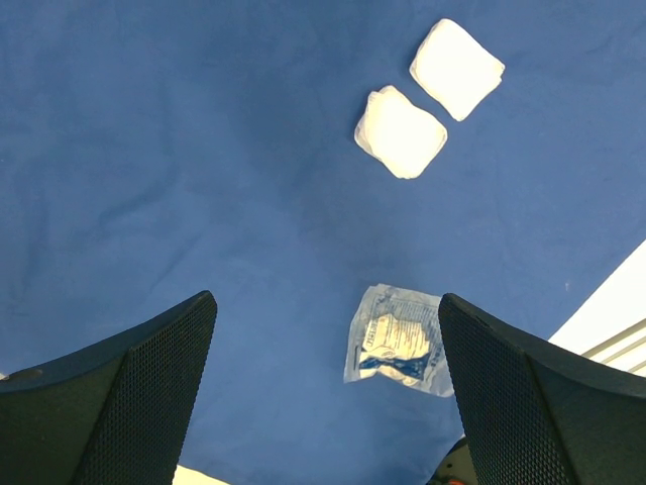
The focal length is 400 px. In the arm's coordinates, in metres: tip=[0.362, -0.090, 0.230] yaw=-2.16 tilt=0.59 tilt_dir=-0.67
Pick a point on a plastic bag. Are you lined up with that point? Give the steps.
Plastic bag: at (396, 335)
Going straight down, the gripper lands at: (316, 203)
Error right in the picture ≈ 0.077 m
Error up in the picture ≈ -0.130 m
Picture right, in the arm's axes = (cos(yaw), sin(yaw)) = (cos(-2.16), sin(-2.16)) = (-0.556, -0.831)
Picture up, in the arm's axes = (-sin(yaw), cos(yaw)) = (0.831, -0.556)
Move = error right × picture right + error up × picture up = 0.077 × (-0.556, -0.831) + (-0.130) × (0.831, -0.556) = (-0.151, 0.008) m
Goal = tip + move = (0.362, -0.090) + (-0.151, 0.008) = (0.211, -0.082) m
Distance to move = √((-0.151)² + 0.008²) = 0.151 m
Lined up (within 0.02 m)? 0.151 ≥ 0.02, so no
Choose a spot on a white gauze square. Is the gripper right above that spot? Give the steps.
White gauze square: at (451, 66)
Going straight down, the gripper lands at: (316, 203)
Error right in the picture ≈ 0.108 m
Error up in the picture ≈ 0.113 m
Picture right, in the arm's axes = (cos(yaw), sin(yaw)) = (cos(-2.16), sin(-2.16)) = (-0.556, -0.831)
Picture up, in the arm's axes = (-sin(yaw), cos(yaw)) = (0.831, -0.556)
Move = error right × picture right + error up × picture up = 0.108 × (-0.556, -0.831) + 0.113 × (0.831, -0.556) = (0.034, -0.153) m
Goal = tip + move = (0.362, -0.090) + (0.034, -0.153) = (0.396, -0.243) m
Distance to move = √(0.034² + (-0.153)²) = 0.157 m
Lined up (within 0.02 m)? 0.157 ≥ 0.02, so no
